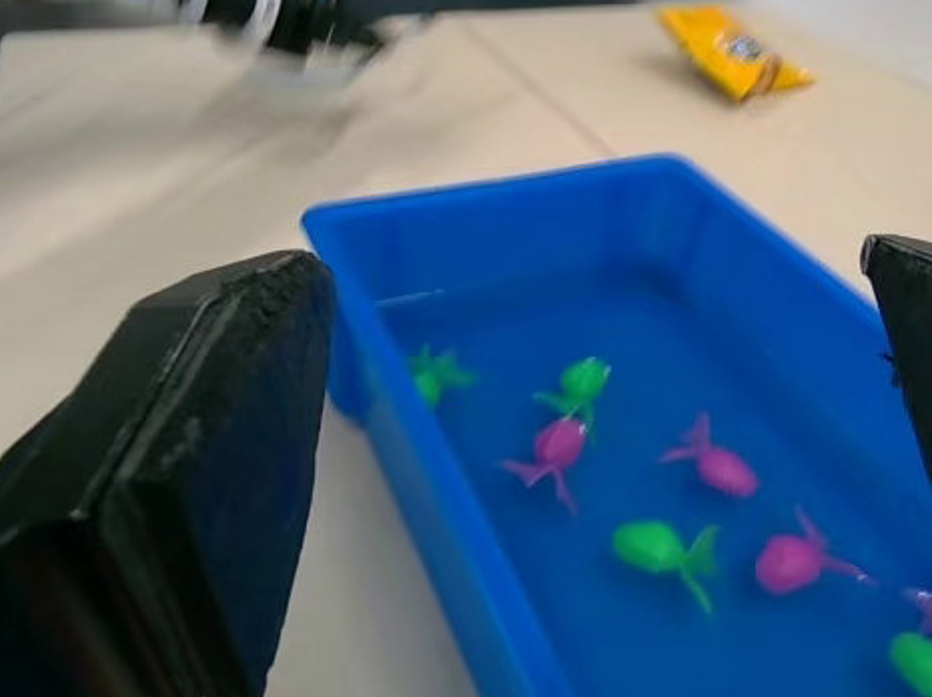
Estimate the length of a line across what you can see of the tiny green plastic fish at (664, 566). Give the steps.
Real size: about 2.9 cm
Endpoints: (632, 565), (714, 569)
Size in the image = sqrt((714 - 632)^2 + (569 - 565)^2) = 82 px
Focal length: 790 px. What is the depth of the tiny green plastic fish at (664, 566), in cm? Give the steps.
Distance from the camera = focal length * real size / size in the image = 790 * 2.9 / 82 = 27.9 cm
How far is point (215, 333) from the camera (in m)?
0.07
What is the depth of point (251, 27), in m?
0.45
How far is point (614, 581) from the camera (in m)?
0.26
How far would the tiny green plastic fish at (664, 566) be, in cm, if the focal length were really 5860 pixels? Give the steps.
Distance from the camera = focal length * real size / size in the image = 5860 * 2.9 / 82 = 207.2 cm
